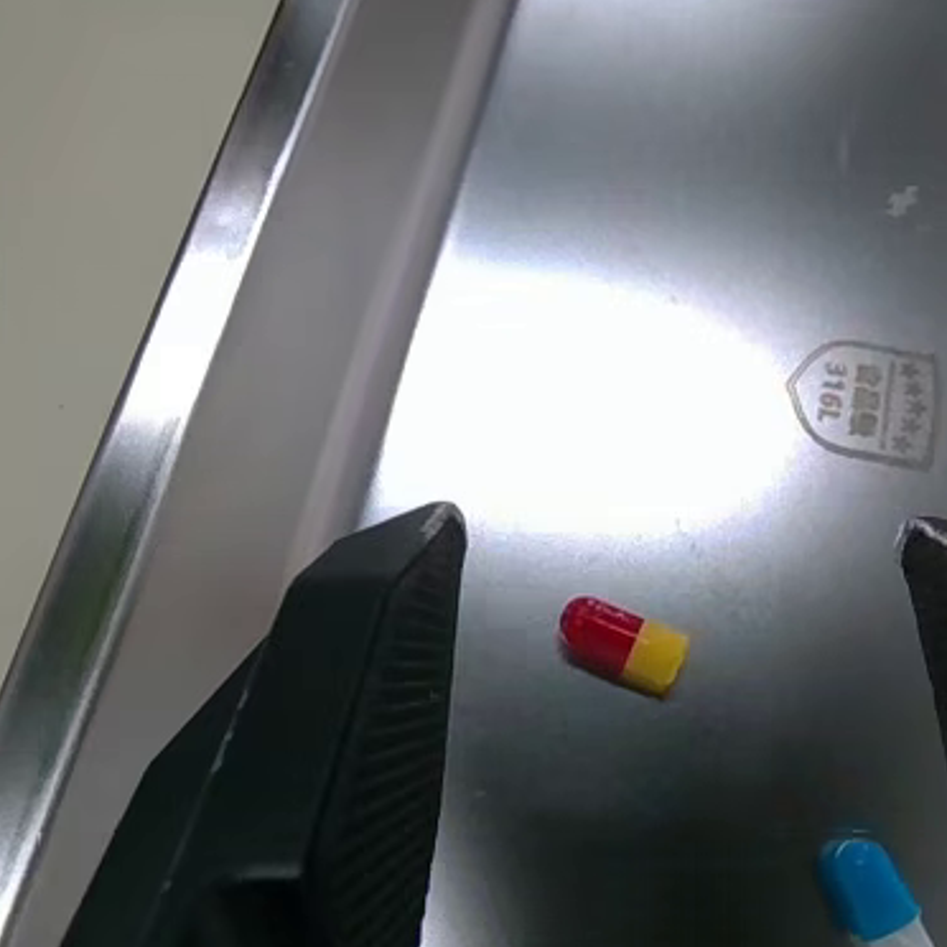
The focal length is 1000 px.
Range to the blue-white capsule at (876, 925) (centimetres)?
roughly 12.6cm
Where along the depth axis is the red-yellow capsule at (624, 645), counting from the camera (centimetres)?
roughly 13.6cm
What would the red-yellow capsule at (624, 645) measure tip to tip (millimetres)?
roughly 18mm
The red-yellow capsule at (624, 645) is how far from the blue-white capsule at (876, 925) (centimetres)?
roughly 4.8cm
